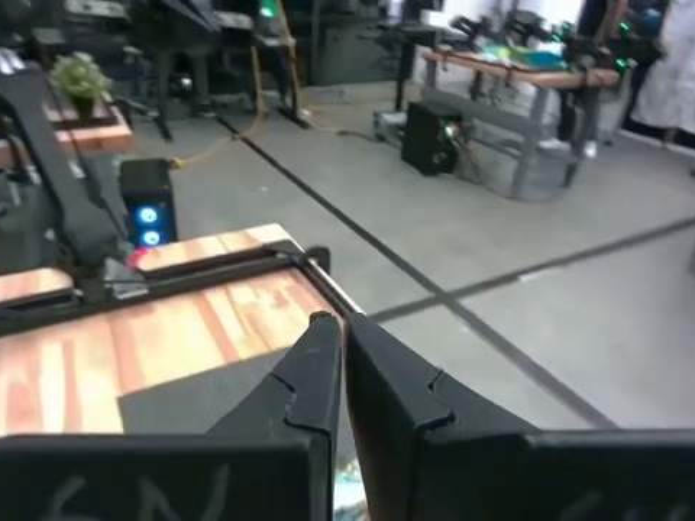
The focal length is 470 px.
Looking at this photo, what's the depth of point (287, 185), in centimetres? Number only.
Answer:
347.2
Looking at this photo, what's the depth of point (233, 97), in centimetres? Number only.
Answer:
497.1
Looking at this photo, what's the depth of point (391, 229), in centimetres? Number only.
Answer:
296.6
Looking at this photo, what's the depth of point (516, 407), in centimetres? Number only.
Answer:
176.5
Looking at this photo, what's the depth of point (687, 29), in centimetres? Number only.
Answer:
428.6
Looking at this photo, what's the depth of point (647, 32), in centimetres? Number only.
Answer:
389.5
